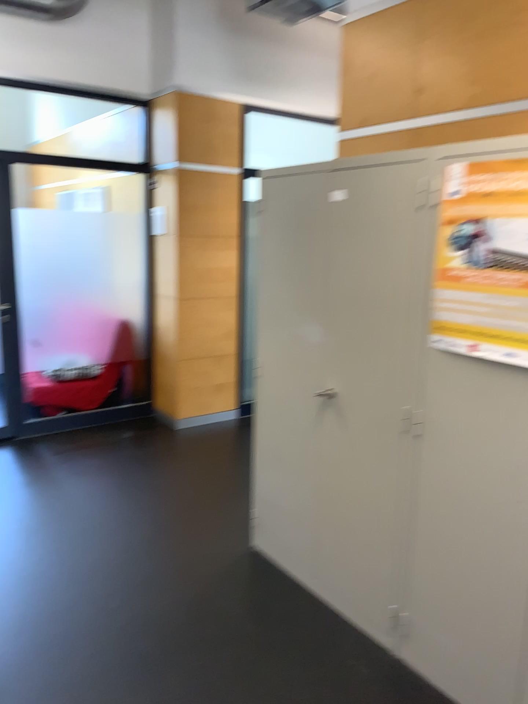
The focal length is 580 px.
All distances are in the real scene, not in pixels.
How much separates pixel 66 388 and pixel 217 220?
1845 mm

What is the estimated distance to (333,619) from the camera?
2.47 m

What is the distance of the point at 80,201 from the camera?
182 inches

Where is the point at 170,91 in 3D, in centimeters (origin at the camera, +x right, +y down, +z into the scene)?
(-70, -191, 441)

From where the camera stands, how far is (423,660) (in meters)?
2.12

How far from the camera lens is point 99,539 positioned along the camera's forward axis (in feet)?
10.1

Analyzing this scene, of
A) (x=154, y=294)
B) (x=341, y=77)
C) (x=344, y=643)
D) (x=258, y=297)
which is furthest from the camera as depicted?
(x=154, y=294)

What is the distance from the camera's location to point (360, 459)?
229cm

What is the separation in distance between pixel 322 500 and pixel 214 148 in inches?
125

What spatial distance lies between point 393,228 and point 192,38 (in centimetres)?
319

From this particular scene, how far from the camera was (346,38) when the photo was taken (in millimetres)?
2867

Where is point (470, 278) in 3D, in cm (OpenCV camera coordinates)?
(65, -21, 182)

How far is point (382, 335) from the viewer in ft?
7.04

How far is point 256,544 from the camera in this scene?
2.95m

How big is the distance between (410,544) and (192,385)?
305 cm

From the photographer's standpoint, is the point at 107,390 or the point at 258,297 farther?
the point at 107,390

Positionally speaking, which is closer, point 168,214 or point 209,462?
point 209,462

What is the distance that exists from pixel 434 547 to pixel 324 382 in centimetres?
75

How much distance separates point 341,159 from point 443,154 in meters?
0.90

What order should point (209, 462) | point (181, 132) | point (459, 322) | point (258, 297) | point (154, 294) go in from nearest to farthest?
point (459, 322)
point (258, 297)
point (209, 462)
point (181, 132)
point (154, 294)

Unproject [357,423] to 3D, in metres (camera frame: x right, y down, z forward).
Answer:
(0.37, 0.31, 2.29)

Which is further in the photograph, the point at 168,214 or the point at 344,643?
the point at 168,214

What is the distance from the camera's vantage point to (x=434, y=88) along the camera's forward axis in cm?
246
